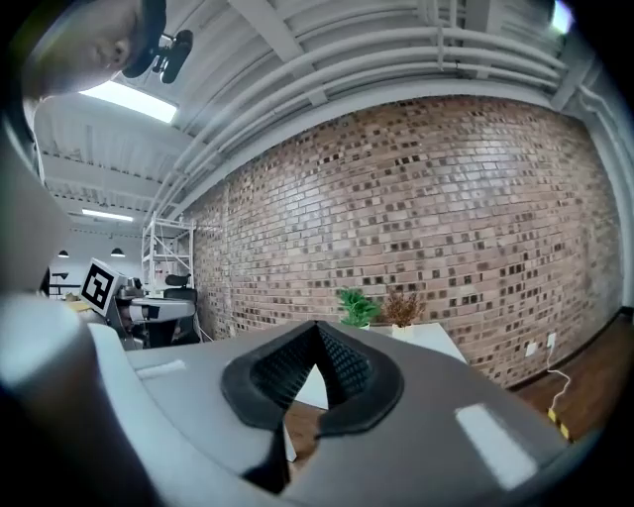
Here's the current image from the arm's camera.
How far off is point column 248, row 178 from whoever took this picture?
1415 mm.
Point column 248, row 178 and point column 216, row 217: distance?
Straight line: 655 mm.
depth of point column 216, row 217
Roughly 1625 mm from the viewpoint.
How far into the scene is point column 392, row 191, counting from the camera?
Its depth is about 835 mm.
